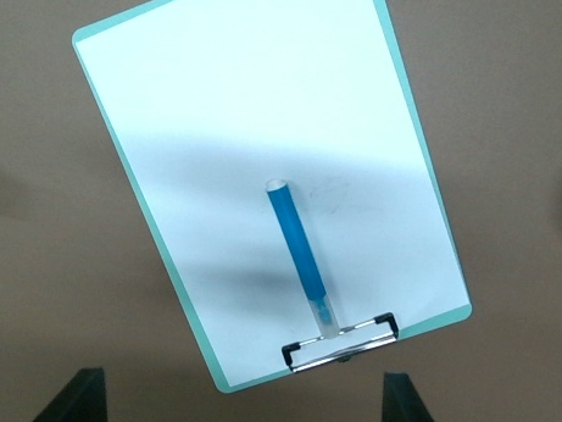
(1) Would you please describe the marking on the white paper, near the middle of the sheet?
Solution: A faint, thin scribble
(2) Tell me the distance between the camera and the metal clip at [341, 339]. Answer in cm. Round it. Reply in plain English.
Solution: The metal clip at [341, 339] sits 39 centimetres from the camera.
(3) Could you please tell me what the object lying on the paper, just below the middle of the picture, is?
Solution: It is a marker with a blue section and a clear or whitish end.
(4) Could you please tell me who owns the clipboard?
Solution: I'm sorry, but the photo doesn't show who owns the clipboard.
